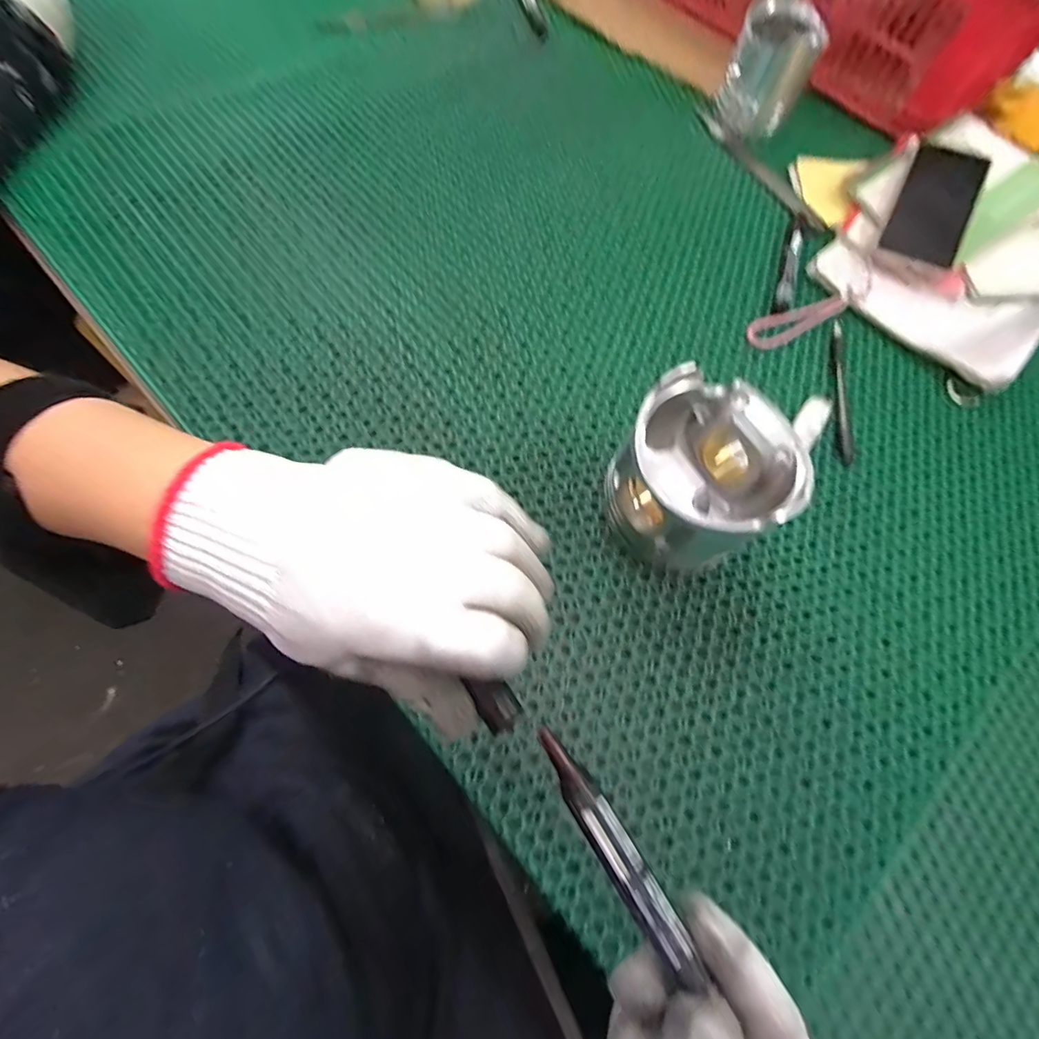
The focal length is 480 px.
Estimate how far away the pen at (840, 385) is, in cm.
44.0
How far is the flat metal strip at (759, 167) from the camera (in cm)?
55.0
